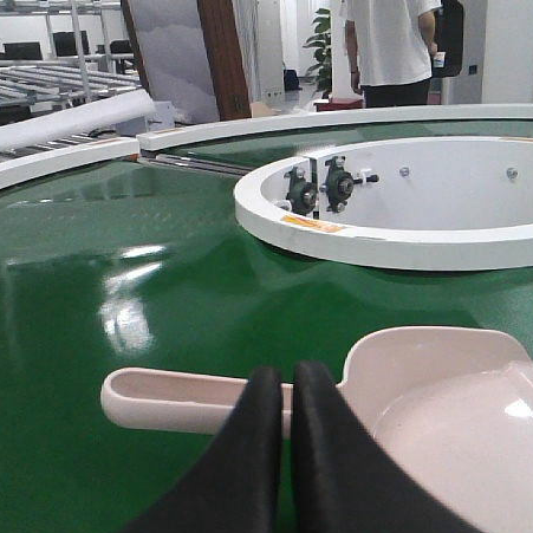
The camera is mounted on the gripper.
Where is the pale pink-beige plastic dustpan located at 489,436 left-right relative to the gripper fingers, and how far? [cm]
right 13.0
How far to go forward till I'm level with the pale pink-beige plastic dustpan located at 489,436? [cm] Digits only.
19.9
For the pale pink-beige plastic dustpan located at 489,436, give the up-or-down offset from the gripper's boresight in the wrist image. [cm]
down 16.8
